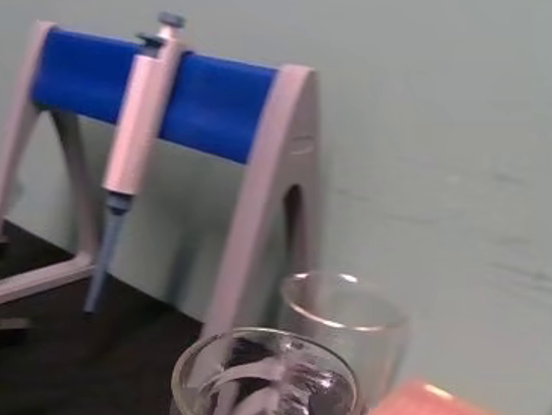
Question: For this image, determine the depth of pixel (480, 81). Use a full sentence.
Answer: Pixel (480, 81) appears at a camera distance of 16.6 inches.

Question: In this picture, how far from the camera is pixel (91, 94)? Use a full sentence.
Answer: The image puts pixel (91, 94) at a depth of 19.3 inches.

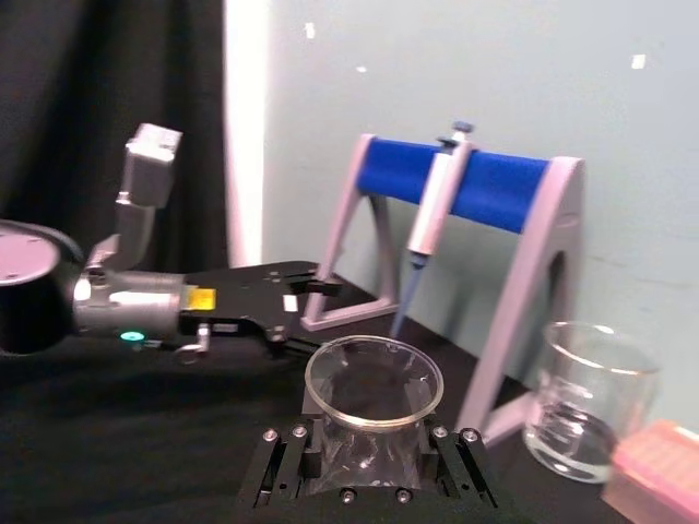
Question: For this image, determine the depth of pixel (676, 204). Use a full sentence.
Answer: Pixel (676, 204) appears at a camera distance of 14.6 inches.

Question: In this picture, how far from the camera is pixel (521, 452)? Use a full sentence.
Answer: The image puts pixel (521, 452) at a depth of 15.9 inches.

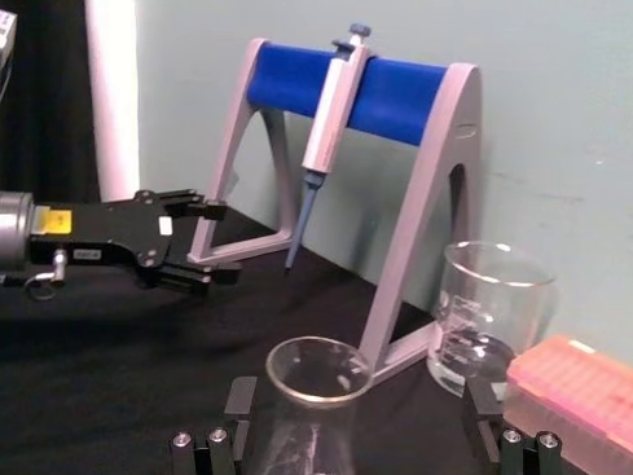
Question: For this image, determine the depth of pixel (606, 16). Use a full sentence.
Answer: Pixel (606, 16) appears at a camera distance of 15.3 inches.

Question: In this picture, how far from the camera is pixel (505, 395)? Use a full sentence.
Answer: The image puts pixel (505, 395) at a depth of 16.2 inches.

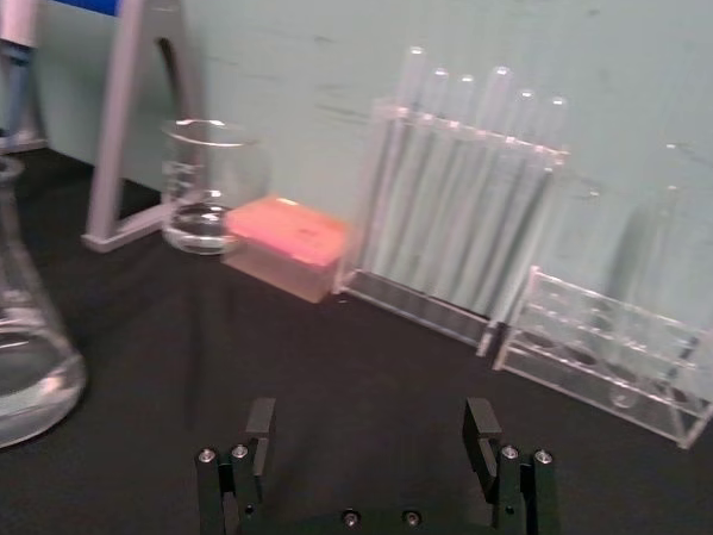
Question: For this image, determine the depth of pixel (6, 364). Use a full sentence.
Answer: Pixel (6, 364) appears at a camera distance of 10.7 inches.

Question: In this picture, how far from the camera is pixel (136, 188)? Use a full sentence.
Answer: The image puts pixel (136, 188) at a depth of 22.9 inches.

